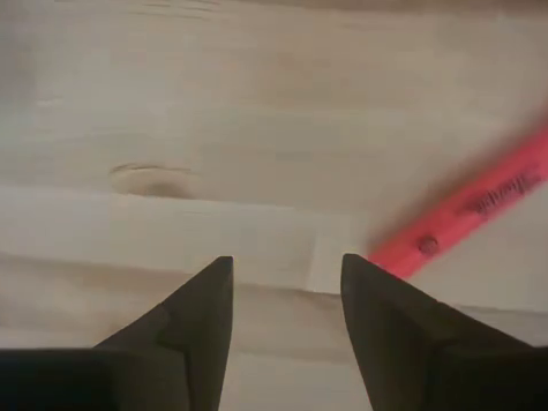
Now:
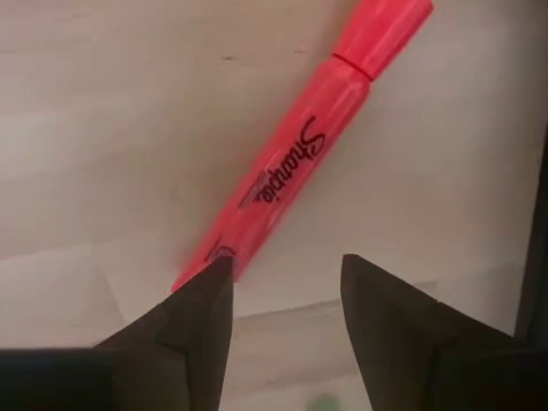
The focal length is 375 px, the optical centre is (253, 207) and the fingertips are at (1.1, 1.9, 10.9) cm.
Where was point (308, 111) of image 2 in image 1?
[533, 159]
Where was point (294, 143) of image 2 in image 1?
[515, 178]
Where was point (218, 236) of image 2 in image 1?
[427, 230]
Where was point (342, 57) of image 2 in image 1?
out of view
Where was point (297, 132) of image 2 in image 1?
[518, 169]
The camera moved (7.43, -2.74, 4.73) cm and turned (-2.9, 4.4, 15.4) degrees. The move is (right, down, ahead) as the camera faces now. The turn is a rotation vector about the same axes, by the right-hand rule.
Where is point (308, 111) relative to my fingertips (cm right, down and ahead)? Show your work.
Match in image 1: (533, 159)
Lens distortion: small
With the camera's turn undone = (533, 159) rotated by (2.9, -4.4, -15.4) degrees = (470, 76)
Shift in x = 470 − 308 = 162 px
Pixels from centre = 470 − 253 = 217 px
Depth = (focal length × move right − pixels from centre × move ahead) ÷ shift = (375 × 7.43 − 217 × 4.73) ÷ 162 = (2786.25 − 1026.41) ÷ 162 = 1759.84 ÷ 162 = 10.9 cm
Right of the camera = (x − centre x) × depth ÷ focal length = (308 − 253) × 10.9 ÷ 375 = 1.6 cm
Down from the camera = (y − centre y) × depth ÷ focal length = (111 − 207) × 10.9 ÷ 375 = -2.8 cm
Offset = (right, down, depth) − fingertips = (1.6, -2.8, 10.9) − (1.1, 1.9, 10.9) = (0.5, -4.7, 0.0) cm
Between the fingers? no
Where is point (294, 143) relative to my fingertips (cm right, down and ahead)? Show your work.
Match in image 1: (515, 178)
Lens distortion: small
With the camera's turn undone = (515, 178) rotated by (2.9, -4.4, -15.4) degrees = (458, 98)
Shift in x = 458 − 294 = 164 px
Pixels from centre = 458 − 253 = 205 px
Depth = (focal length × move right − pixels from centre × move ahead) ÷ shift = (375 × 7.43 − 205 × 4.73) ÷ 164 = (2786.25 − 969.65) ÷ 164 = 1816.6 ÷ 164 = 11.1 cm
Right of the camera = (x − centre x) × depth ÷ focal length = (294 − 253) × 11.1 ÷ 375 = 1.2 cm
Down from the camera = (y − centre y) × depth ÷ focal length = (143 − 207) × 11.1 ÷ 375 = -1.9 cm
Offset = (right, down, depth) − fingertips = (1.2, -1.9, 11.1) − (1.1, 1.9, 10.9) = (0.1, -3.8, 0.2) cm
Between the fingers? no
